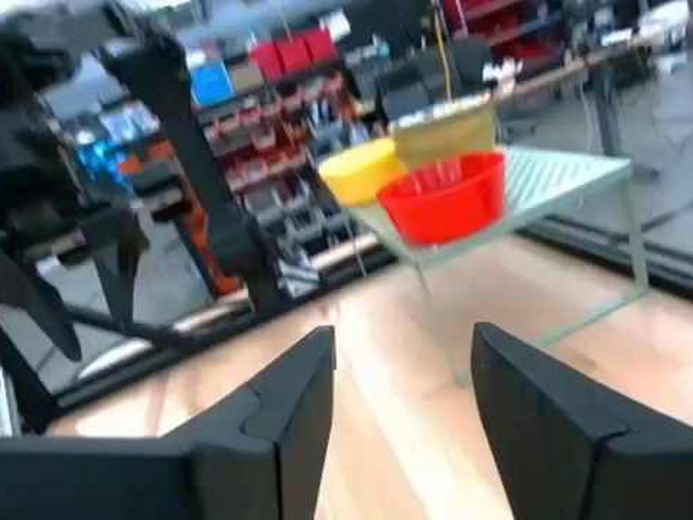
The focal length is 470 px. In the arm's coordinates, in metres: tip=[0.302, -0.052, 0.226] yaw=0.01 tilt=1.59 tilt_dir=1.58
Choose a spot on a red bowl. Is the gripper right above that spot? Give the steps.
Red bowl: at (443, 202)
Where the gripper would land: below the image
Gap right in the image ≈ 0.047 m
Gap up in the image ≈ 0.274 m
Image right, in the arm's axes = (cos(yaw), sin(yaw)) = (cos(0.01), sin(0.01)) = (1.000, 0.010)
Image up, in the arm's axes = (-sin(yaw), cos(yaw)) = (-0.010, 1.000)
Move = gap right × image right + gap up × image up = 0.047 × (1.000, 0.010) + 0.274 × (-0.010, 1.000) = (0.044, 0.274) m
New position = tip + move = (0.302, -0.052) + (0.044, 0.274) = (0.346, 0.222) m
Distance to move = √(0.044² + 0.274²) = 0.278 m
Lined up (within 0.02 m)? 0.278 ≥ 0.02, so no
